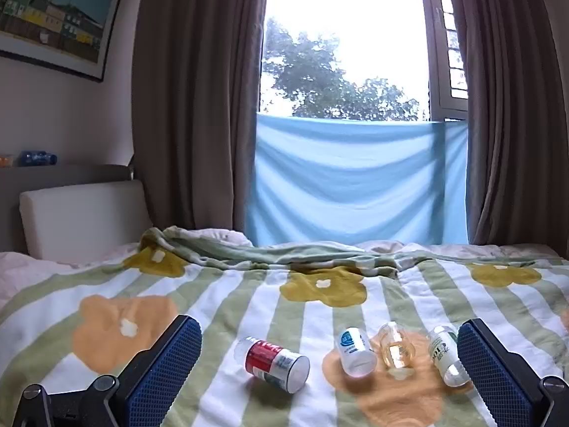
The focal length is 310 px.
What's the actual width across the blue-labelled cup located at x=356, y=351? My estimate is 53 millimeters.
